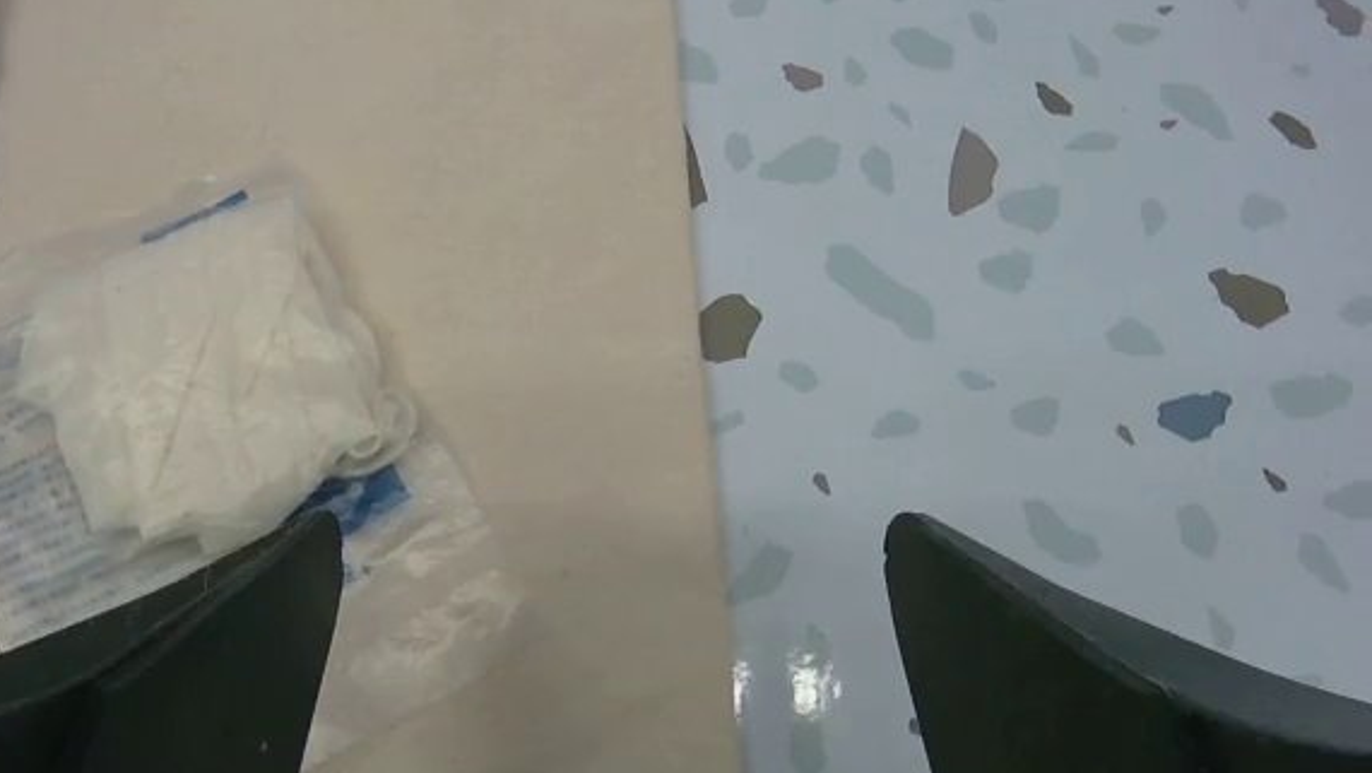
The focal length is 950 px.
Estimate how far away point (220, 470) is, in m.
0.186
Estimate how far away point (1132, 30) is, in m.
0.265
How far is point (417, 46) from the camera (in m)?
0.243
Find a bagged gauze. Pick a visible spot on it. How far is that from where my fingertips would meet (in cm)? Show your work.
Where the fingertips would meet: at (612, 538), depth ~ 14.9 cm
Bagged gauze: at (203, 372), depth ~ 19.1 cm
Ahead = object depth - fingertip depth = 19.1 - 14.9 = 4.2 cm
Right of the fingertips ~ -8.3 cm
Down from the fingertips ~ -2.8 cm
Total distance = sqrt(ahead**2 + right**2 + down**2) = sqrt(4.2**2 + (-8.3)**2 + (-2.8)**2) = 9.7 cm
